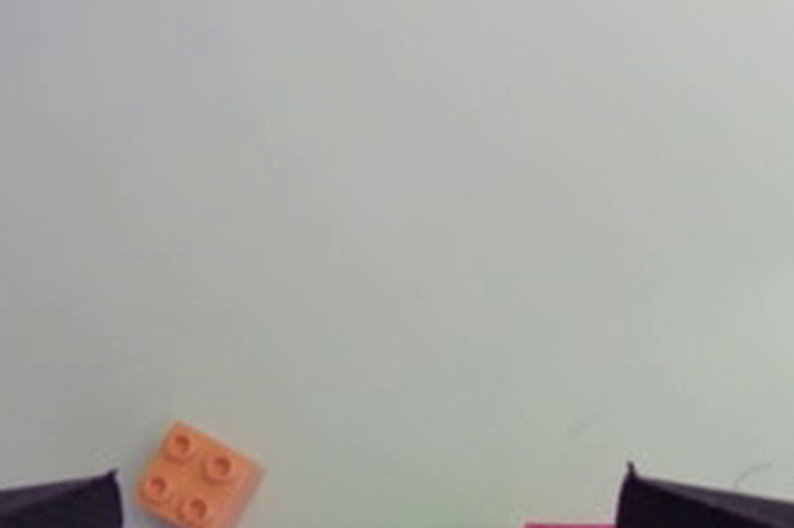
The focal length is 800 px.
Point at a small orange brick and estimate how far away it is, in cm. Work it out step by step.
Pixel: (201, 477)
Edges: (151, 458), (242, 509)
Span in pixels = sqrt((242 - 151)^2 + (509 - 458)^2) = 104 px
Physical span: about 3.5 cm
Depth = focal length * physical span / span in pixels = 800 * 3.5 / 104 = 26.9 cm
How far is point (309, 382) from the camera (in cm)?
28.3
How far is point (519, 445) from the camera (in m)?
0.265
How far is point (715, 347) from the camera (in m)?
0.270
